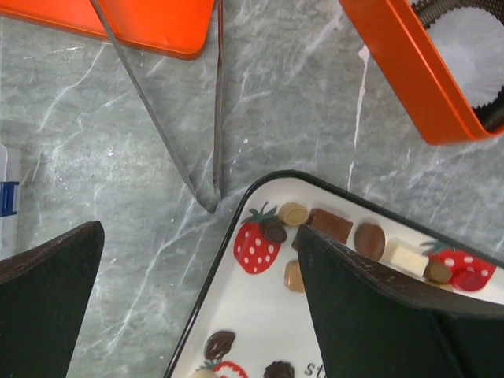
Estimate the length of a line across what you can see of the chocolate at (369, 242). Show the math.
Actual size: about 2.5 cm
Edge pixels: (354, 242), (384, 242)
Size in pixels = 384 - 354 = 30 px
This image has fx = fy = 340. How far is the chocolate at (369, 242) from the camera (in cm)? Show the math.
Depth = focal length * actual size / size in pixels = 340 * 2.5 / 30 = 28.3 cm
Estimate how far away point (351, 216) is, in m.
0.305
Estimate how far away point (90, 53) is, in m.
0.288
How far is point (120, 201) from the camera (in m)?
0.296
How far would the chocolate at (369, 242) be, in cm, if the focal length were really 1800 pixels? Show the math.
Depth = focal length * actual size / size in pixels = 1800 * 2.5 / 30 = 150.0 cm
